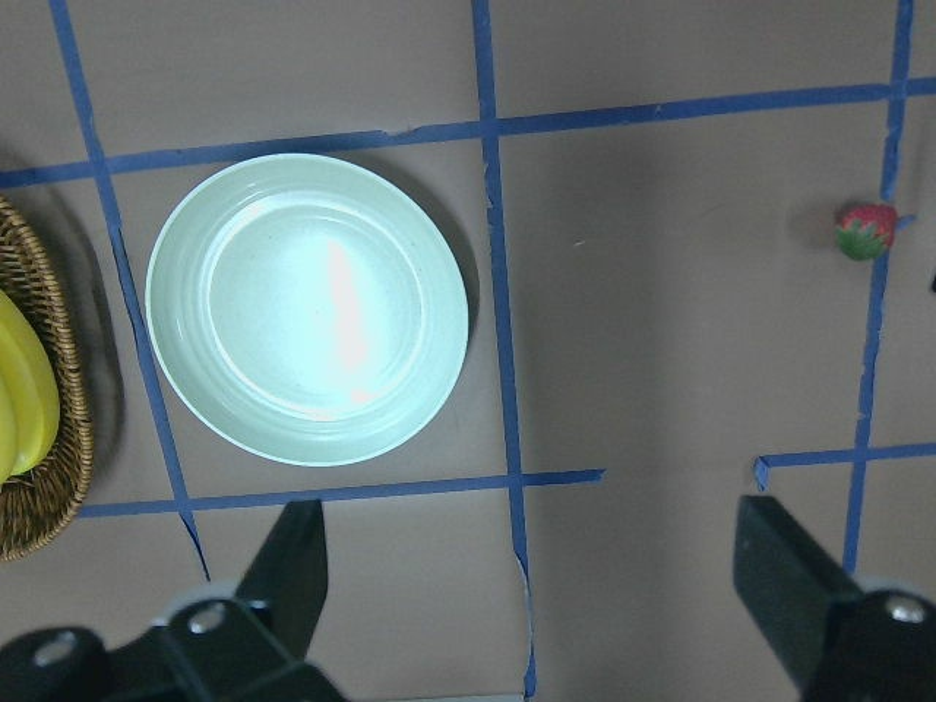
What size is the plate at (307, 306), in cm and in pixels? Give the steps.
Actual span ~ 19.6 cm
Edges: (151, 332), (462, 287)
Span in the image = sqrt((462 - 151)**2 + (332 - 287)**2) = 314 px
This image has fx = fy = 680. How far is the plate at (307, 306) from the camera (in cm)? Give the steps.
Depth = focal length * actual span / span in the image = 680 * 19.6 / 314 = 42.4 cm
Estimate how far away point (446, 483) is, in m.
0.48
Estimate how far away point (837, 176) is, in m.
0.41
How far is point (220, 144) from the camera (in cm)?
40.8
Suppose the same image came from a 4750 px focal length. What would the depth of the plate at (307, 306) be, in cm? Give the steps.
Depth = focal length * actual span / span in the image = 4750 * 19.6 / 314 = 296.5 cm
